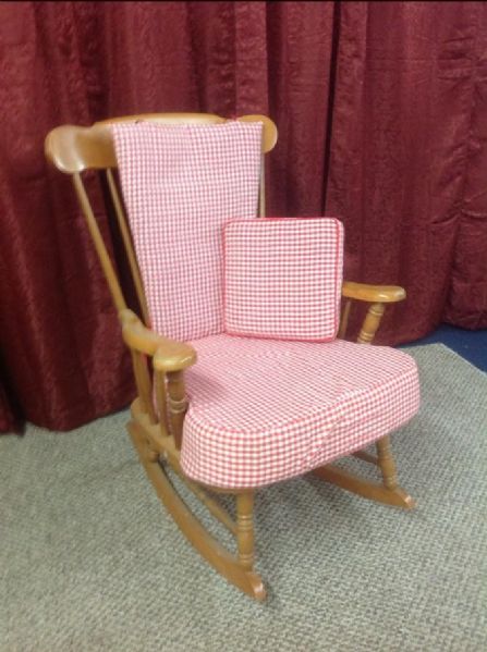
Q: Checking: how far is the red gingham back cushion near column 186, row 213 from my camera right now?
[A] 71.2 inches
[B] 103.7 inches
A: A
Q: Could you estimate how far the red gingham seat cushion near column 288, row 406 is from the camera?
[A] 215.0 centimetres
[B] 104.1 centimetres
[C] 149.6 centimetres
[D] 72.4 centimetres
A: C
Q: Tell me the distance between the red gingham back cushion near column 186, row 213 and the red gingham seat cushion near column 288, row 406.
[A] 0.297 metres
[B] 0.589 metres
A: B
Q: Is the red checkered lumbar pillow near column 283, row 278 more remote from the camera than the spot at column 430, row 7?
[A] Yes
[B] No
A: B
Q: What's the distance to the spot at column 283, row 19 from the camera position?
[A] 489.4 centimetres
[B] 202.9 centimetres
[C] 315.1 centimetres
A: B
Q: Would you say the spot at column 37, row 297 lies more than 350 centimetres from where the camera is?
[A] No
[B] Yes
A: A
